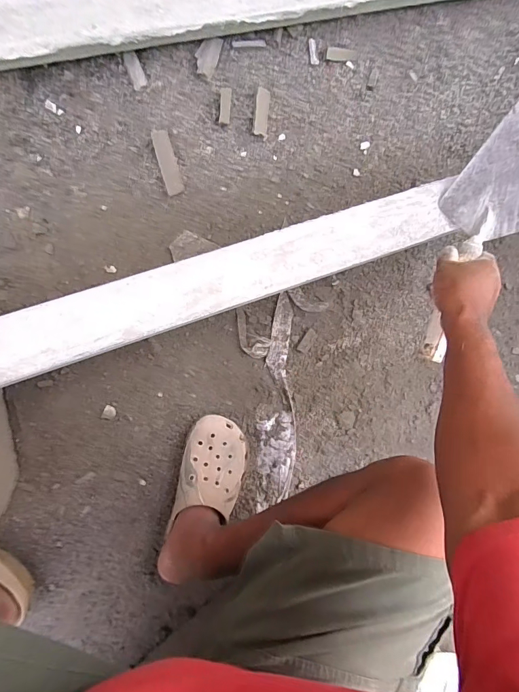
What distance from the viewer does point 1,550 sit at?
637mm

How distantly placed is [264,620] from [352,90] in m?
0.891

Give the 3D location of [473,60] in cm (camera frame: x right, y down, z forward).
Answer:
(45.3, -60.6, 82.5)

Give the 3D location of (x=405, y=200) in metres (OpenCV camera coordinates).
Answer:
(0.213, -0.211, 0.565)

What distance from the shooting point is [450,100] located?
81.8 cm

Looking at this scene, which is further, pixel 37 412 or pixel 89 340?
pixel 37 412

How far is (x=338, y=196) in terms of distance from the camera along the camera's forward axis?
2.485 feet

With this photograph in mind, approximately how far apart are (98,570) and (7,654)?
0.288m

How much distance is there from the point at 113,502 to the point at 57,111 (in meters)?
0.690

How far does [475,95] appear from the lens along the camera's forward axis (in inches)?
32.77

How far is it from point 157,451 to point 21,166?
1.779ft

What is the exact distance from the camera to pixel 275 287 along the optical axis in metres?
0.520

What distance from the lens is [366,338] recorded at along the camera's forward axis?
768 mm

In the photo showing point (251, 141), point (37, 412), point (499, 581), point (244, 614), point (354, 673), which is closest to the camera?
point (499, 581)

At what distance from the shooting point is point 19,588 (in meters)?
0.630

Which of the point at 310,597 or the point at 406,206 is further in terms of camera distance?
the point at 406,206

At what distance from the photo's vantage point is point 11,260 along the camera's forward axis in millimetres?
655

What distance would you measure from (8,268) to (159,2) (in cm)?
48.9

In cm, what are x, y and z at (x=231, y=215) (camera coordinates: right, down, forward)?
(-5.2, -24.2, 72.1)

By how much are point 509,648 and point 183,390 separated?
571mm

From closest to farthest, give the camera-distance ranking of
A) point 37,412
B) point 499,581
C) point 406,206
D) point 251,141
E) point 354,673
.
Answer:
point 499,581
point 354,673
point 406,206
point 37,412
point 251,141

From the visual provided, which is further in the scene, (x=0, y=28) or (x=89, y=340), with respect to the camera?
(x=0, y=28)

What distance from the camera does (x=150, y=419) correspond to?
2.253 feet
